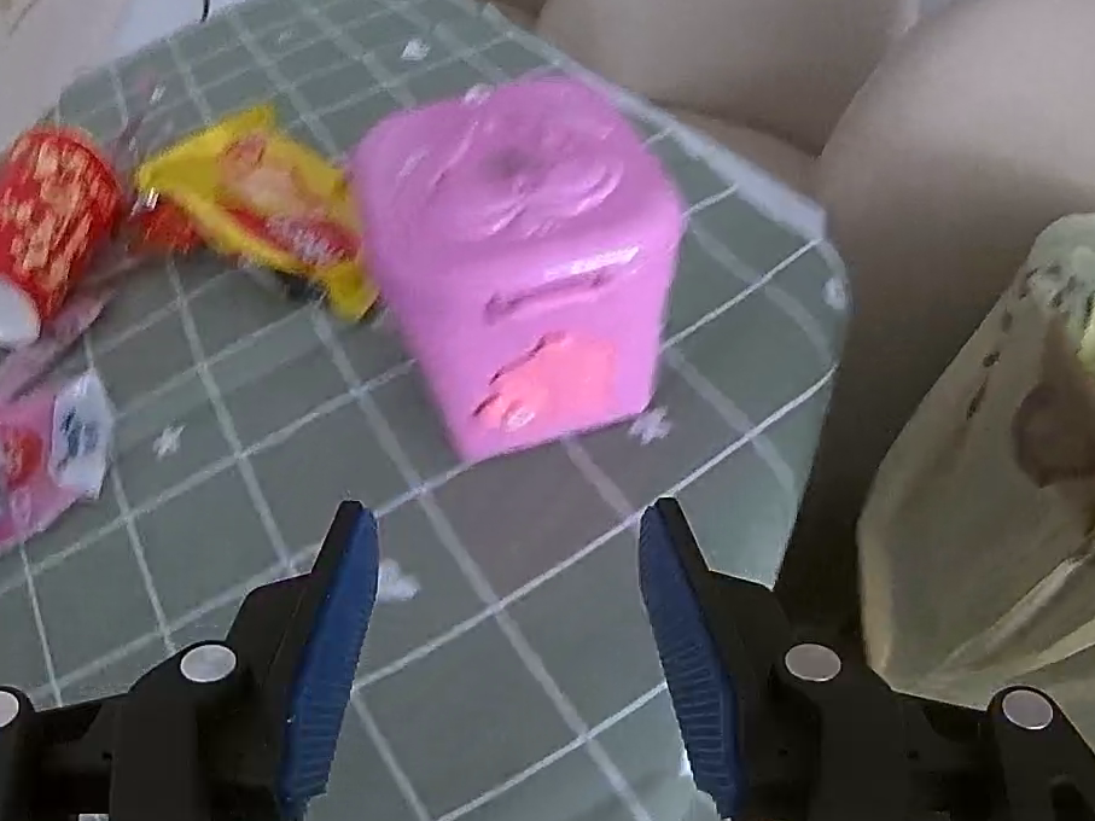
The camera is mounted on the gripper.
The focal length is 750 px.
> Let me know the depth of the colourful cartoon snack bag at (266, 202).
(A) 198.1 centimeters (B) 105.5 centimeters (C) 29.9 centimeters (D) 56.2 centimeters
C
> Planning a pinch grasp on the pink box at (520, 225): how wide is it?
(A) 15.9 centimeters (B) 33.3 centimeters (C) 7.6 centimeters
C
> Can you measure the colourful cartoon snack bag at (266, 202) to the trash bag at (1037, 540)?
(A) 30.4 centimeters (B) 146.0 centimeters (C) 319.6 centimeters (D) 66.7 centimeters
A
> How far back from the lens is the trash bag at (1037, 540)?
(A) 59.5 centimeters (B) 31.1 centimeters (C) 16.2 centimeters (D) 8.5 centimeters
C
